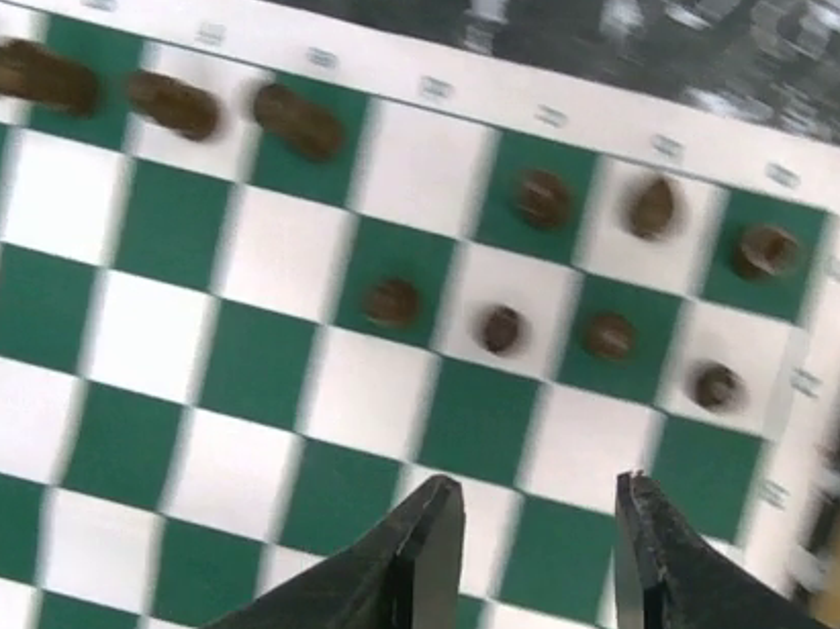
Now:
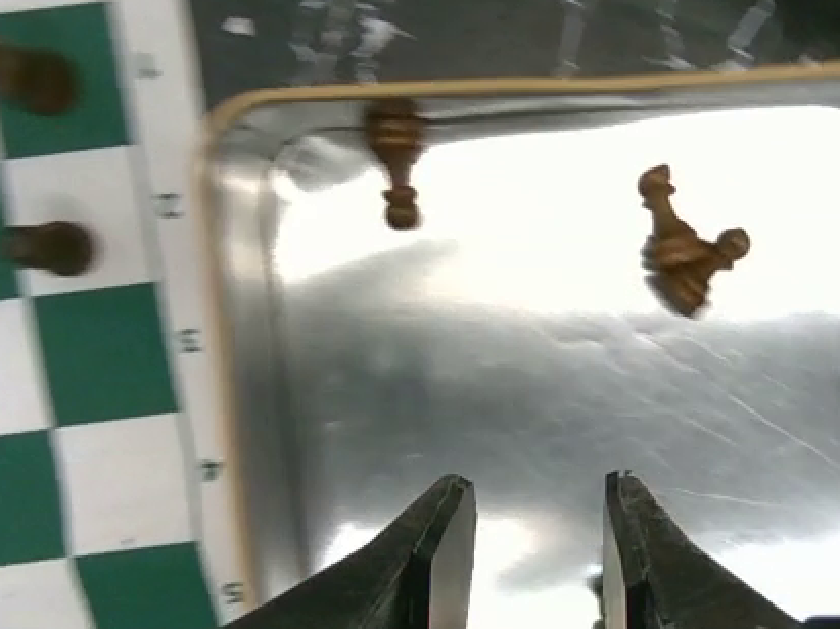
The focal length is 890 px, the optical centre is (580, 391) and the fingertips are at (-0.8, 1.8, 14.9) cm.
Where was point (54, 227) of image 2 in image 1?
[709, 365]
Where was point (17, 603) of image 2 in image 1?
out of view
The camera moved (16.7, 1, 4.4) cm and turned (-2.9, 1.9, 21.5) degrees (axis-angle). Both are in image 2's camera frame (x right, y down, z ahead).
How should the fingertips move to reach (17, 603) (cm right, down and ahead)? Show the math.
Match in image 1: out of view, so can't triangulate
Estimated depth ≈ 25.3 cm
Right of the camera ≈ -16.2 cm
Down from the camera ≈ 6.1 cm
From the fingertips = (right, down, depth) - fingertips = (-16.2, 6.1, 25.3) - (-0.8, 1.8, 14.9) = (-15.4, 4.3, 10.4) cm
Between the fingers? no
